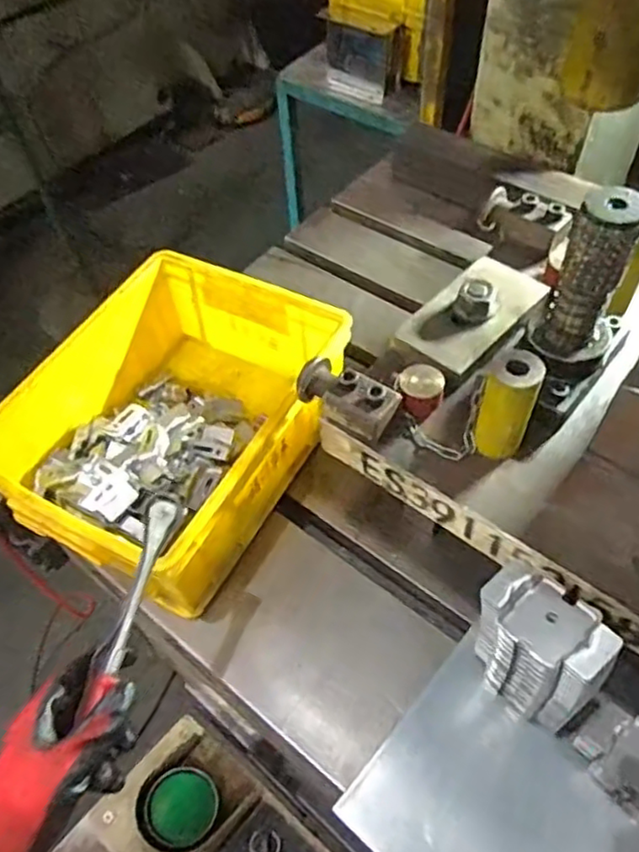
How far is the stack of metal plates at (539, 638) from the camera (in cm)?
51.1
